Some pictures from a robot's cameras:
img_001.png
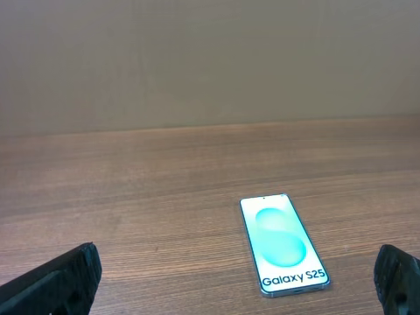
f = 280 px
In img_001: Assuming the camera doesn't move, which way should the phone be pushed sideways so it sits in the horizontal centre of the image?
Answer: left
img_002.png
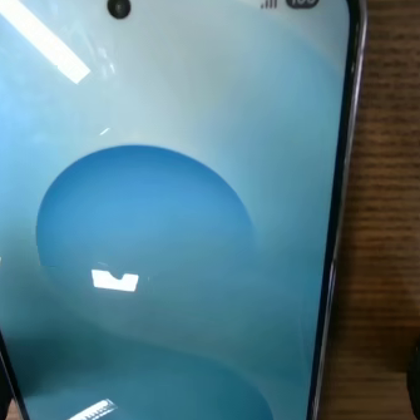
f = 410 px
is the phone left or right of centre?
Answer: left
